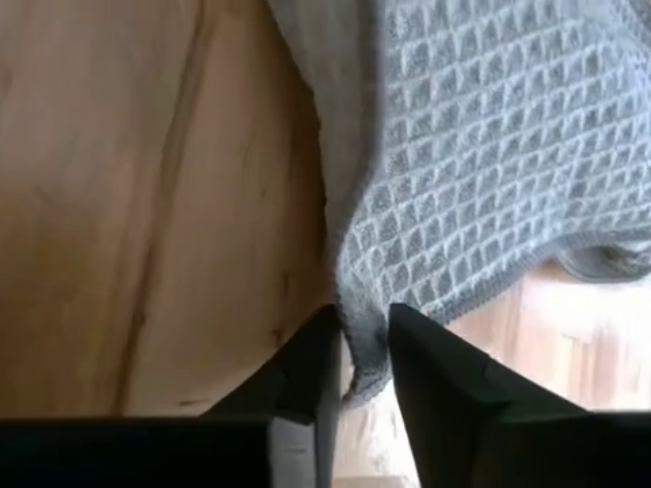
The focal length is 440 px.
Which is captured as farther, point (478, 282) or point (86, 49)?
point (478, 282)

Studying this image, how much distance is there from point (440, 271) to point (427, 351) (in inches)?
1.83

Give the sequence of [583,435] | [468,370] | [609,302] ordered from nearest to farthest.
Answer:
[583,435], [468,370], [609,302]

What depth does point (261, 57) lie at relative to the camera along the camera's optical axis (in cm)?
10.2

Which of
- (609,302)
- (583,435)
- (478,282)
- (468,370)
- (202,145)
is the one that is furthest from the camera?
(609,302)

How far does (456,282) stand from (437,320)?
12 mm

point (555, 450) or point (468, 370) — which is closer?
point (555, 450)

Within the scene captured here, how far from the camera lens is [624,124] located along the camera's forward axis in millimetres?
142

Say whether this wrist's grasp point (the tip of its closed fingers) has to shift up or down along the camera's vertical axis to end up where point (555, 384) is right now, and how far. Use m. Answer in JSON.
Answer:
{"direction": "down", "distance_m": 0.042}

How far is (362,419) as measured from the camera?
122 millimetres

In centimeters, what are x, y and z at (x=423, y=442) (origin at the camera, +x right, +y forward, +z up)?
(1.8, 8.0, -3.6)

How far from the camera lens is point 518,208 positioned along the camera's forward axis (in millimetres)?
135

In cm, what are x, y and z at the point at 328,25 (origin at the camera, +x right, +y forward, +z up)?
(0.1, 9.6, 4.8)

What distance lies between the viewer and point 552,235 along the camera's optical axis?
150 mm

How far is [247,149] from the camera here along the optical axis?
0.10 metres

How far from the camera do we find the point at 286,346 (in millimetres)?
80

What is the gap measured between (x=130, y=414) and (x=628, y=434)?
3.12 inches

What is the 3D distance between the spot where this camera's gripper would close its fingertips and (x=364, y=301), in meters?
0.01

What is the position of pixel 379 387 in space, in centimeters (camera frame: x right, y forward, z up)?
(1.4, 11.3, -3.7)

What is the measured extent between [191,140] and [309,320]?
45 mm

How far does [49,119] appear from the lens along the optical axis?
7.7 cm

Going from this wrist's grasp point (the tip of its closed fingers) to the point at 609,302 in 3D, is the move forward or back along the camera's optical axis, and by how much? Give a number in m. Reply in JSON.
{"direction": "forward", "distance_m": 0.118}

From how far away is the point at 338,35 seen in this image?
0.313 feet

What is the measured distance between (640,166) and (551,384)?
94 millimetres

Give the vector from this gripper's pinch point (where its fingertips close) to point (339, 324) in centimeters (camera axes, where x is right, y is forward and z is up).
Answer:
(-0.7, -1.5, 0.2)

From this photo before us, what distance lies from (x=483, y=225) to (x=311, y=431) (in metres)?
0.09
